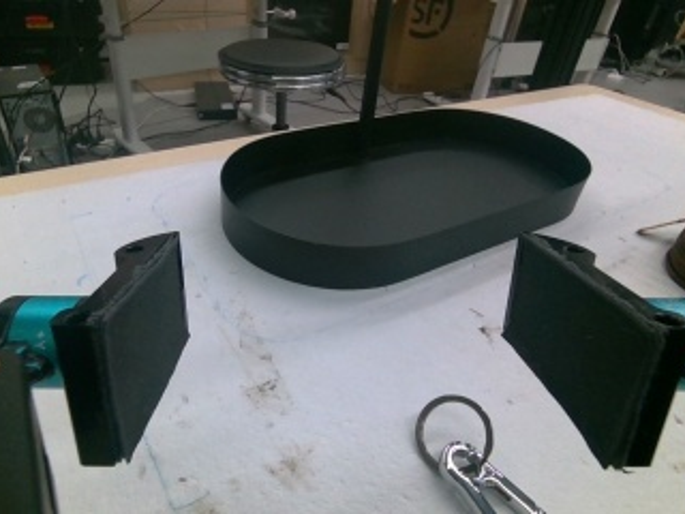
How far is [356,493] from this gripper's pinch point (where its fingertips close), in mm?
95

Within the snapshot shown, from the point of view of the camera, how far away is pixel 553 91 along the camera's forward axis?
2.326 feet

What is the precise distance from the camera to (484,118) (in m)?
0.434

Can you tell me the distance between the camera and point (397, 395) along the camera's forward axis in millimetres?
205

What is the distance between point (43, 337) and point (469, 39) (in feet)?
9.321

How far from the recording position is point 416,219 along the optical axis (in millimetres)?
328

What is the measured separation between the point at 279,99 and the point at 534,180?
94.7 cm

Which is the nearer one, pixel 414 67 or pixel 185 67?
pixel 185 67

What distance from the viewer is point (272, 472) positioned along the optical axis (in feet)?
0.553

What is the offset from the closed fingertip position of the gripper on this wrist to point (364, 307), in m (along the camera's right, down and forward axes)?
(0.010, 0.020, 0.136)

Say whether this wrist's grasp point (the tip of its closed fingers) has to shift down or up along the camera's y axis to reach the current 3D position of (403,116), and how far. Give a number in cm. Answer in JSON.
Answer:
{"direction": "up", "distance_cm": 12.7}

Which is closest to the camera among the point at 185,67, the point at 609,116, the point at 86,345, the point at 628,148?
the point at 86,345

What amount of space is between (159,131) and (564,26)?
1.473 metres

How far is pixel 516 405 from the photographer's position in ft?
0.685

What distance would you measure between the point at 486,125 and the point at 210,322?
0.325 m

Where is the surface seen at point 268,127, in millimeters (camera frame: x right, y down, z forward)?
(-310, -540, 1910)

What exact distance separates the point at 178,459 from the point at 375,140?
0.303 m

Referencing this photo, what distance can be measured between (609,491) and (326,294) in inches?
5.79

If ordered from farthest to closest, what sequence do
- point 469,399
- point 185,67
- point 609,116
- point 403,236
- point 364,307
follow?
point 185,67 → point 609,116 → point 403,236 → point 364,307 → point 469,399

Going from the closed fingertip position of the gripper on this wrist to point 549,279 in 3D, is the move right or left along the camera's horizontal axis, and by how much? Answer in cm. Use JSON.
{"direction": "right", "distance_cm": 4.0}

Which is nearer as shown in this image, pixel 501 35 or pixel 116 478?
pixel 116 478

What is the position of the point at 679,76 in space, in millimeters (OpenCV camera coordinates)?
(2462, -1329, 3591)

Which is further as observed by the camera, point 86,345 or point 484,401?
point 484,401

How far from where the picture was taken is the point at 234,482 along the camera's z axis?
0.163 m

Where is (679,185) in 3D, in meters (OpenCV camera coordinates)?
(0.313, -0.067, 0.456)

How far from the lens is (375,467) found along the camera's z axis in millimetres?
175

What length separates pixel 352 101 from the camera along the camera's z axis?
7.910 feet
